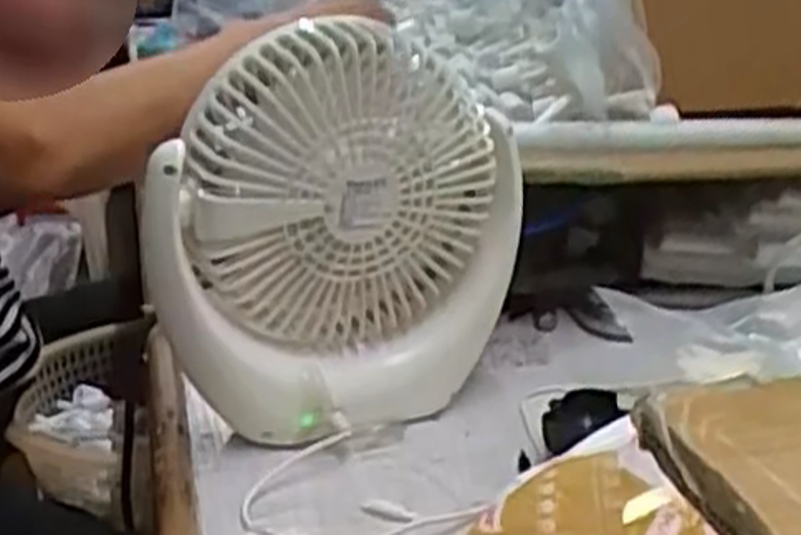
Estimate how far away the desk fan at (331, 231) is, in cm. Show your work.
Endpoints: (323, 17), (323, 438)
Actual size ≈ 21.9 cm
Size in the image = 438 − 17 = 421 px
Focal length ≈ 1110 px
Distance from the camera = focal length × actual size ÷ size in the image = 1110 × 21.9 ÷ 421 = 57.7 cm
